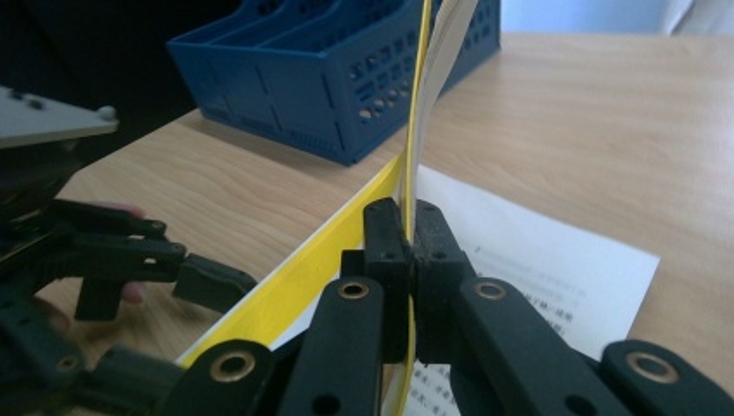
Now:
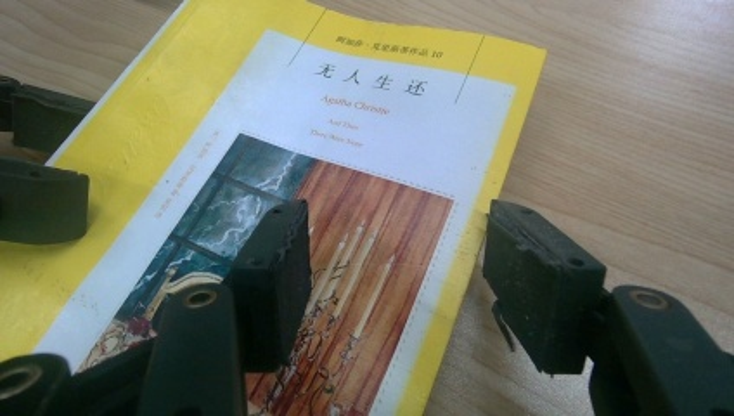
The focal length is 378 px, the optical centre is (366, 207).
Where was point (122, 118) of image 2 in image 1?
[312, 270]
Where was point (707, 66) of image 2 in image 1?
out of view
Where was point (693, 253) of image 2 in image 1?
out of view
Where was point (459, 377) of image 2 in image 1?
out of view
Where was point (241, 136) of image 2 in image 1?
hidden
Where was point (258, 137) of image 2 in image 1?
hidden
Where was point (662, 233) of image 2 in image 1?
out of view
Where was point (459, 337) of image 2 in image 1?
out of view
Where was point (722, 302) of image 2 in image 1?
out of view
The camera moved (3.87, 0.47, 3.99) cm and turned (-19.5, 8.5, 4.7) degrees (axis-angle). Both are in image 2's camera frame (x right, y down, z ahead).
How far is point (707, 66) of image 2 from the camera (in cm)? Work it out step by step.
In image 1: out of view, so can't triangulate
Estimated depth ≈ 14.7 cm
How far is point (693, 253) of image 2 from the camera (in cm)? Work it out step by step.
In image 1: out of view, so can't triangulate
Estimated depth ≈ 11.5 cm
